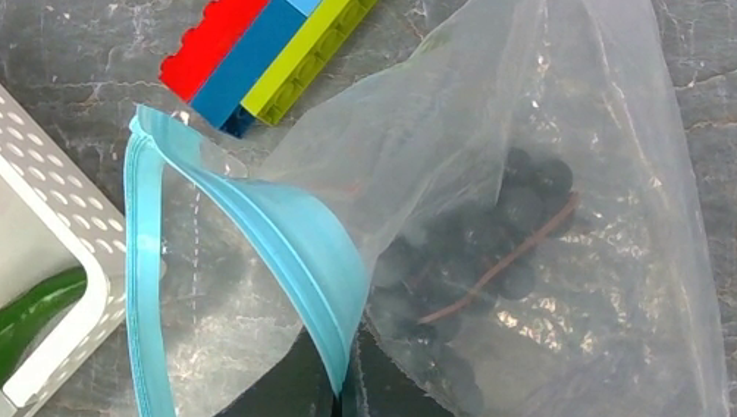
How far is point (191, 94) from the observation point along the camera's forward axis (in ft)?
0.945

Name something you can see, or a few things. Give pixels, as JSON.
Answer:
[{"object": "clear zip-top bag", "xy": [592, 226]}]

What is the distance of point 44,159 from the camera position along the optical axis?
0.283 metres

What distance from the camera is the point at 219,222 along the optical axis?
31.6cm

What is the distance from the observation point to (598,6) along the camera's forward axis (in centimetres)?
30.4

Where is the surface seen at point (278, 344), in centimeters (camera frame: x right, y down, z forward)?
(-4.5, 6.8, 31.1)

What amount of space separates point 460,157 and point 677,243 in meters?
0.108

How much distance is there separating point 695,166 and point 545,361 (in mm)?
114

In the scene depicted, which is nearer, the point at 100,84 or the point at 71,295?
the point at 71,295

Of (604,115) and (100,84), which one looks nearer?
(604,115)

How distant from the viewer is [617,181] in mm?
305

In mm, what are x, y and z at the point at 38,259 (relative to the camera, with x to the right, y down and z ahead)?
(-171, 26, 321)

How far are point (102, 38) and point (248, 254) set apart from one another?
13.6 centimetres

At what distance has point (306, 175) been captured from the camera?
0.319 metres

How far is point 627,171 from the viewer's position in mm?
304

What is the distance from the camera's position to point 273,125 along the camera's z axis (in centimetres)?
30.8

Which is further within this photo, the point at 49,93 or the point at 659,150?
the point at 49,93

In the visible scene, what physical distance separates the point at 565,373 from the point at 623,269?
0.188 ft
